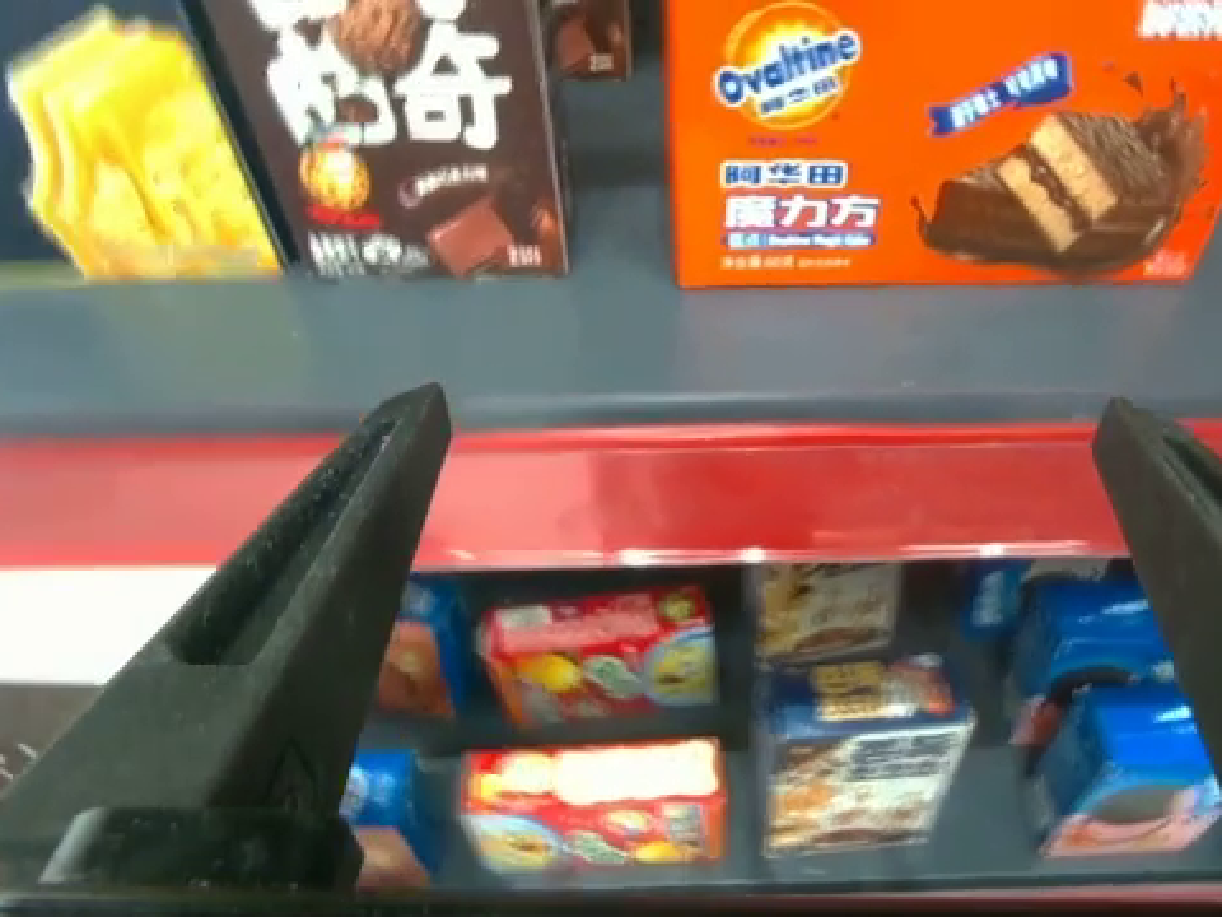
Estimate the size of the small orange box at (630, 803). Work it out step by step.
Real size ≈ 14.9 cm
Edge pixels: (461, 813), (723, 798)
Size in the image = √((723 - 461)² + (813 - 798)²) = 262 px
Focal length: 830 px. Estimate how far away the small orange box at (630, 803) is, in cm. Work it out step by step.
Distance from the camera = focal length · real size / size in the image = 830 · 14.9 / 262 = 47.2 cm
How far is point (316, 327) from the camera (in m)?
0.260
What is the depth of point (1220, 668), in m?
0.093
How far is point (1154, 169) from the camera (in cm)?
23.0
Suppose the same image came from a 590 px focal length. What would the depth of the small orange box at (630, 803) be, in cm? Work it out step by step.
Distance from the camera = focal length · real size / size in the image = 590 · 14.9 / 262 = 33.6 cm
